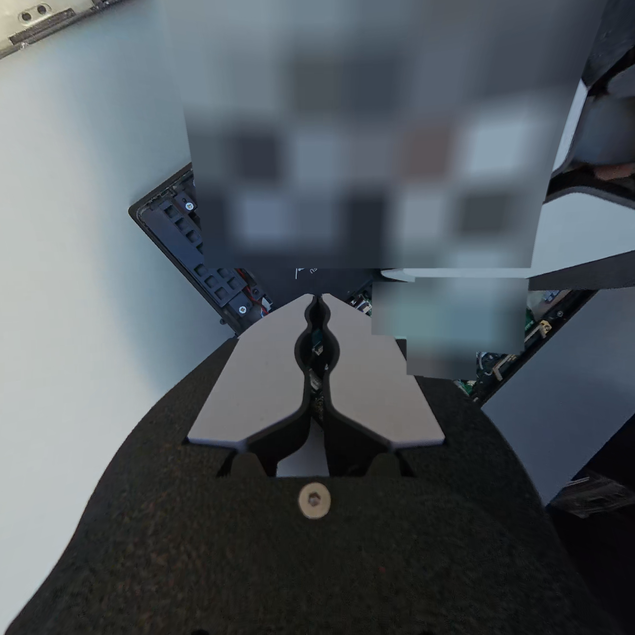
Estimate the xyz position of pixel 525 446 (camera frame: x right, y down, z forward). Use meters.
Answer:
(0.144, 0.089, 0.184)

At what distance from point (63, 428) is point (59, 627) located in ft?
0.47

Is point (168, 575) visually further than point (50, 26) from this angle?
No

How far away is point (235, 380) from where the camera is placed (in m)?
0.08

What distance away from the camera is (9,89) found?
5.21 inches

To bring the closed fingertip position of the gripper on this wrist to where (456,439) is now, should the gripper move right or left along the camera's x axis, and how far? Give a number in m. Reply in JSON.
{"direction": "right", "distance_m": 0.034}

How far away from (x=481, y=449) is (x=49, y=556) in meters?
0.22

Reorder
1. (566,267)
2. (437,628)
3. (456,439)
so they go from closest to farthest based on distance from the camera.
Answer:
1. (437,628)
2. (456,439)
3. (566,267)

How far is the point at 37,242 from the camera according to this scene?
0.447ft

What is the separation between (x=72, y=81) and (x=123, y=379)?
15.6cm

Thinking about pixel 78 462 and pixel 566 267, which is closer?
pixel 566 267

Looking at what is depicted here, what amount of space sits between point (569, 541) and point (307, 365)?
26.5 cm

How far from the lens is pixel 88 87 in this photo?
0.14m

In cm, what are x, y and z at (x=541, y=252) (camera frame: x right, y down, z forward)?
(8.1, -2.3, 9.6)

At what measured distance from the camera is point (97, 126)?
13.9 centimetres

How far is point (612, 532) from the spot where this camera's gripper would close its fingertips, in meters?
0.29

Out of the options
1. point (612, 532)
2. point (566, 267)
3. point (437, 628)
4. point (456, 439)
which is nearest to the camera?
point (437, 628)

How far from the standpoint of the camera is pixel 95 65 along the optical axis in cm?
13.8

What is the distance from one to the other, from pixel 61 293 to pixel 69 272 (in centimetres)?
1.2

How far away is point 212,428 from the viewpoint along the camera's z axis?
6.5 centimetres

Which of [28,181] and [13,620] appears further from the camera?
[28,181]

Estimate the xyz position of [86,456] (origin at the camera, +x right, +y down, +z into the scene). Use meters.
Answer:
(-0.123, 0.074, 0.142)

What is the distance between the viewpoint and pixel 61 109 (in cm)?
13.6

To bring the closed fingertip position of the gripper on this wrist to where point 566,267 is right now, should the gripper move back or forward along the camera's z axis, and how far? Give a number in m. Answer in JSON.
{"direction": "back", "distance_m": 0.048}

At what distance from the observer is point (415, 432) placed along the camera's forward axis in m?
0.07

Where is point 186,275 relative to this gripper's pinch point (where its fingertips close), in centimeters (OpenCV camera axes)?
(-6.8, -1.2, -0.4)

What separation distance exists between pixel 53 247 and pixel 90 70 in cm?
9.4
